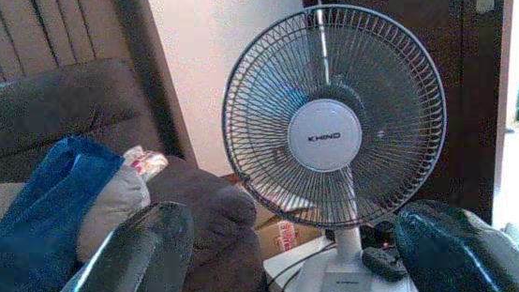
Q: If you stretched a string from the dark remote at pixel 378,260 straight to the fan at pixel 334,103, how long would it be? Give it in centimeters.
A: 38.4 cm
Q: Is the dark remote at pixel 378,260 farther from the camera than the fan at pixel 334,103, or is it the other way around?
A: the dark remote
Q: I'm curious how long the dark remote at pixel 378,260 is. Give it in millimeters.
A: 92 mm
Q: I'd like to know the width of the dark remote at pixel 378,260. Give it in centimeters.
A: 4.8 cm
